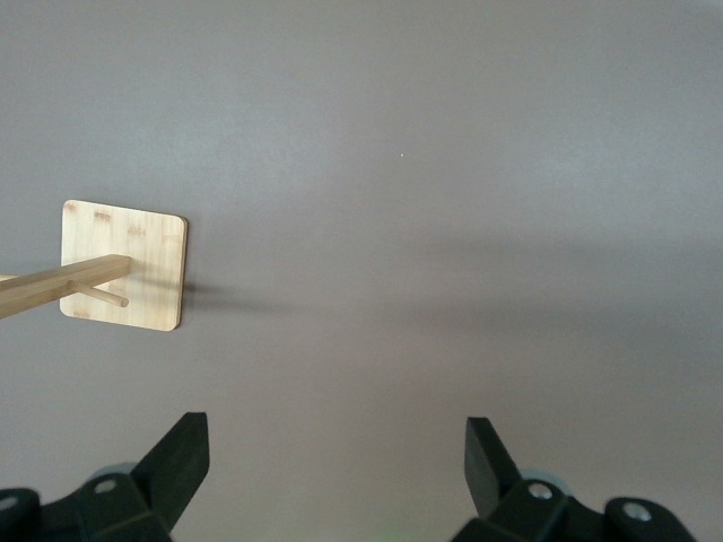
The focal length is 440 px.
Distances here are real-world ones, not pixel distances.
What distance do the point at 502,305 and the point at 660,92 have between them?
1.125ft

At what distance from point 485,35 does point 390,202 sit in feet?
0.790

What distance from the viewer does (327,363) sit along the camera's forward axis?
62.5cm

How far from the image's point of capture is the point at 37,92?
55.9 centimetres

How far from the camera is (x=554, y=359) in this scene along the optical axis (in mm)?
627

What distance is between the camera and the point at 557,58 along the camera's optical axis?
55.5cm

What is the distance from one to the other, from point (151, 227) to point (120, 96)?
6.75 inches

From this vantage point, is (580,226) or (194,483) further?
(580,226)

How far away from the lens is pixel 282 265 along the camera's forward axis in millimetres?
600

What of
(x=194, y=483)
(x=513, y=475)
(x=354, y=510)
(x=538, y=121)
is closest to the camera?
(x=513, y=475)

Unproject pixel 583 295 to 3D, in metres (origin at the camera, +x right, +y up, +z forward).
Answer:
(0.306, -0.027, 0.610)

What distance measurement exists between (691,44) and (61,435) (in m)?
1.019

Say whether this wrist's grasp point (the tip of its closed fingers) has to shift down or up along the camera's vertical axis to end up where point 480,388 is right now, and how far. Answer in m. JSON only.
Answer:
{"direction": "down", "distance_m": 0.102}

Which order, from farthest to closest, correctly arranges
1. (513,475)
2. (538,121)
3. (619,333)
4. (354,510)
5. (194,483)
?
(354,510) > (619,333) > (538,121) > (194,483) > (513,475)

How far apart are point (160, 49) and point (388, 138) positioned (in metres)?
0.309

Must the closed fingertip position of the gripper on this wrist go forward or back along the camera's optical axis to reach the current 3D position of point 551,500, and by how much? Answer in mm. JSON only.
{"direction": "back", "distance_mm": 60}

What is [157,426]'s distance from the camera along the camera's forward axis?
0.641 m

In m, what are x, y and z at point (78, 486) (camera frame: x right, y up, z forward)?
(-0.434, -0.318, 0.657)

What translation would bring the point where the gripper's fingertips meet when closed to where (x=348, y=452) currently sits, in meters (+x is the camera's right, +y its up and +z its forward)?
(-0.014, -0.200, 0.486)

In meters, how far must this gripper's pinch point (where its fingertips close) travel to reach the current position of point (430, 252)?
0.456

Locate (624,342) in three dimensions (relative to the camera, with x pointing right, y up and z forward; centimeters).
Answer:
(37.1, -9.6, 62.3)

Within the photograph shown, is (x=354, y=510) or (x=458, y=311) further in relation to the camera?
(x=354, y=510)

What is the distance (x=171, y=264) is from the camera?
590mm

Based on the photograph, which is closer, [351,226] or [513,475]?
[513,475]

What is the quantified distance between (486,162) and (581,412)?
39.2 cm

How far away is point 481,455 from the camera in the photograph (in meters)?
0.128

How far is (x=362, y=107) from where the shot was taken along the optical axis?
565 millimetres
